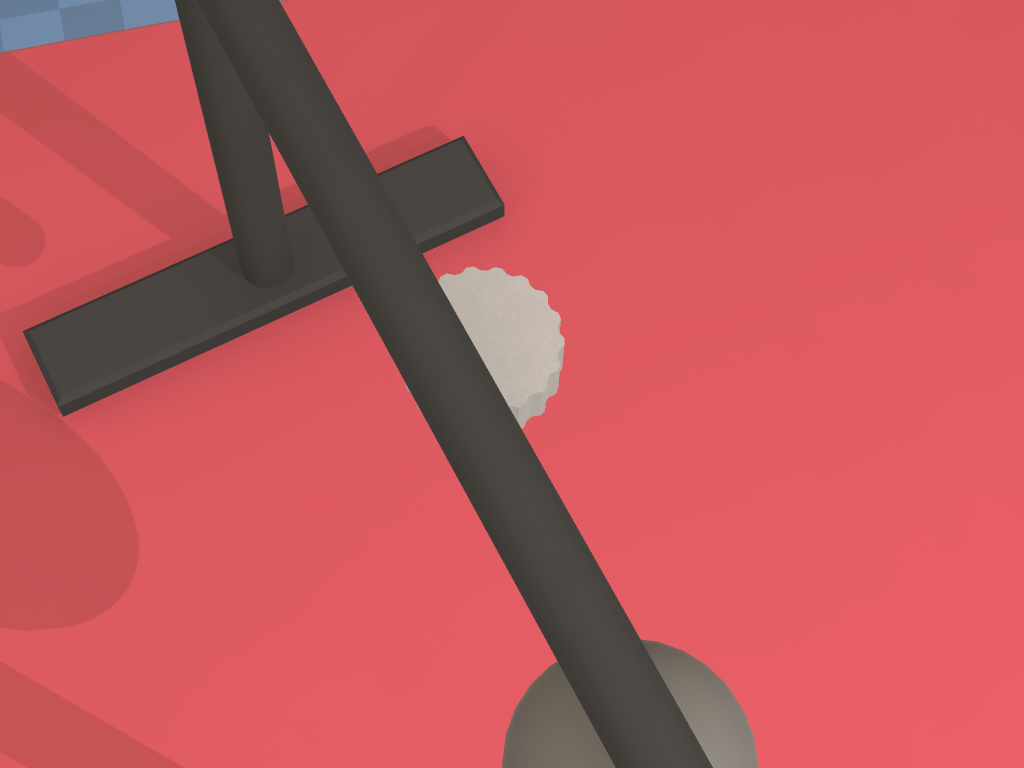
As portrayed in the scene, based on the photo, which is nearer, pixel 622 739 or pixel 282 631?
pixel 622 739

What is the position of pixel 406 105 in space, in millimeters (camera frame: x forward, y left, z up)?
(683, 37, 97)

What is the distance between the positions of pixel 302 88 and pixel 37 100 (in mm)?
264

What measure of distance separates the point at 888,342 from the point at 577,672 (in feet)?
0.936

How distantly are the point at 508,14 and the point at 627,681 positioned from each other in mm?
361

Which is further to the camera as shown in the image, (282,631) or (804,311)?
(804,311)

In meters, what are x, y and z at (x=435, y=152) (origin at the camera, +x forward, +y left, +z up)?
(0.662, 0.026, 0.078)

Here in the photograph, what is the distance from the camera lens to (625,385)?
2.107 feet

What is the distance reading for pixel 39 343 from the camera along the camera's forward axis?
24.88 inches

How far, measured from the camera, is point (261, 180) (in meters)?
0.580

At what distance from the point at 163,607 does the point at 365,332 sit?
0.366 ft

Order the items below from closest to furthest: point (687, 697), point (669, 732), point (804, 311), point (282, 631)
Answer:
point (669, 732) < point (687, 697) < point (282, 631) < point (804, 311)

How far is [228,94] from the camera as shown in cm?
53.3

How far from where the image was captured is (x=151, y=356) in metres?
0.631

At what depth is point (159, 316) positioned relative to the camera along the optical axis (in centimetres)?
63.6

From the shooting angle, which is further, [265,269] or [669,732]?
[265,269]

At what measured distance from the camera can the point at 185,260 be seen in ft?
2.118

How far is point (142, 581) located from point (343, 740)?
0.267 feet

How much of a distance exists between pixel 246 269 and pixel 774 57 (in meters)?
0.203

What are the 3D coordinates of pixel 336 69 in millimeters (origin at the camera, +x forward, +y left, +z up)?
(689, 61, 110)

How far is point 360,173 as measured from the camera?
439 millimetres

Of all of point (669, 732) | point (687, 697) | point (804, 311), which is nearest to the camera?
point (669, 732)

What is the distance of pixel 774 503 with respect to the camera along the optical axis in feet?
2.056
